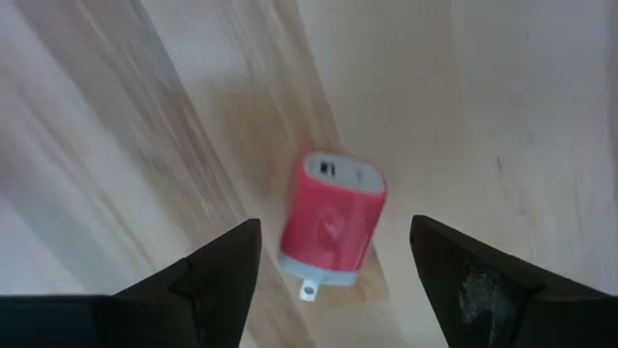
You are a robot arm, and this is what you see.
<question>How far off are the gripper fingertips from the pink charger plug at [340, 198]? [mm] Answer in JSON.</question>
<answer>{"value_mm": 20}</answer>
